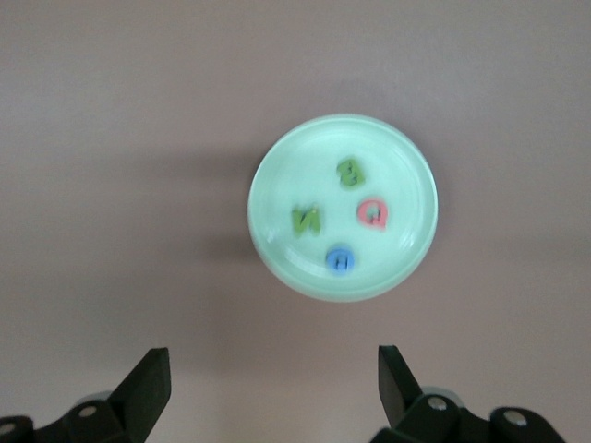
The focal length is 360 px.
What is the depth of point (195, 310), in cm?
46.9
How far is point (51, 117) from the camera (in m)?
0.417
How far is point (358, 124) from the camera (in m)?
0.375
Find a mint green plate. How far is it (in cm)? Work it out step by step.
Pixel: (343, 196)
Edge pixels: (248, 208), (437, 208)
Span in pixels = 437 - 248 = 189 px
Physical span ~ 20.3 cm
Distance = focal length * physical span / span in pixels = 360 * 20.3 / 189 = 38.7 cm
